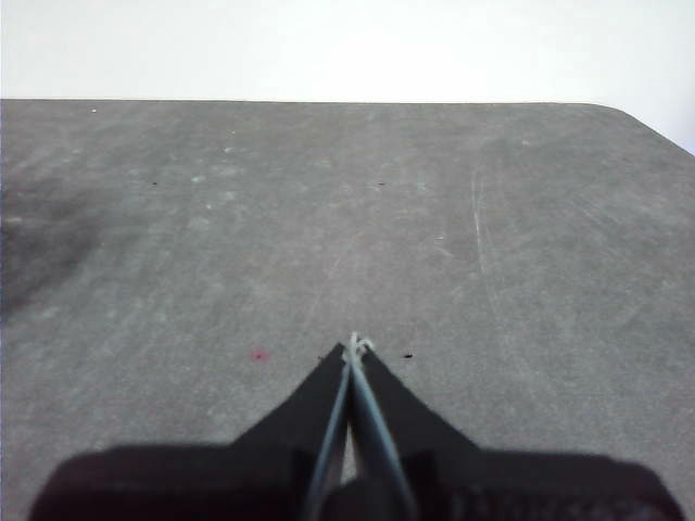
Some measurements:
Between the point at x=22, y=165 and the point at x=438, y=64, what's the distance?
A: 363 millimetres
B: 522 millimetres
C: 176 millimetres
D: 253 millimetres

B

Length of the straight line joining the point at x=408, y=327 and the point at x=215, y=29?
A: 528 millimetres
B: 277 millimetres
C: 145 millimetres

A

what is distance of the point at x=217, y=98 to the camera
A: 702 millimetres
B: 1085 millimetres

A

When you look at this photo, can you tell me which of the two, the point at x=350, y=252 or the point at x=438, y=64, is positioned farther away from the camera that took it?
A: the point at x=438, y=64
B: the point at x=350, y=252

A

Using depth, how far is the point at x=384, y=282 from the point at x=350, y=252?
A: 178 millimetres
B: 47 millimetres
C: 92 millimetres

B

